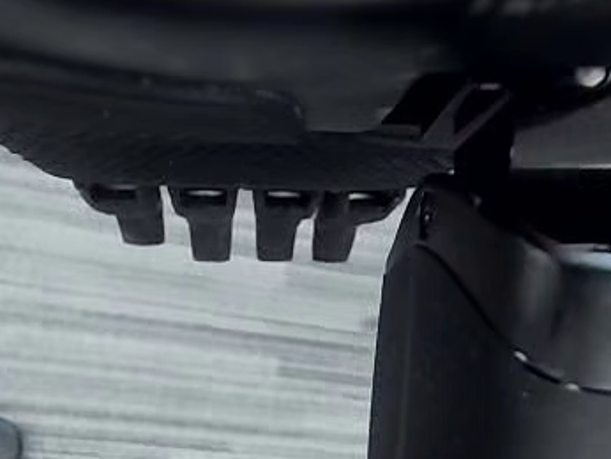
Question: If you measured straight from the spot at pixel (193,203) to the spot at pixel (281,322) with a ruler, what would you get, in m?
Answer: 0.49 meters

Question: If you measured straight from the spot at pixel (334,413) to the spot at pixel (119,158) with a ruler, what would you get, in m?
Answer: 0.55 meters

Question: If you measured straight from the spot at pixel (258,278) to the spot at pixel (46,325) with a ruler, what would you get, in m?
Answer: 0.23 meters

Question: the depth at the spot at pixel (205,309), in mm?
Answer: 579 millimeters

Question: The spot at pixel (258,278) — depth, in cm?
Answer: 61 centimeters

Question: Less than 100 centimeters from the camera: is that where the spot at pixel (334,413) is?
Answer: yes

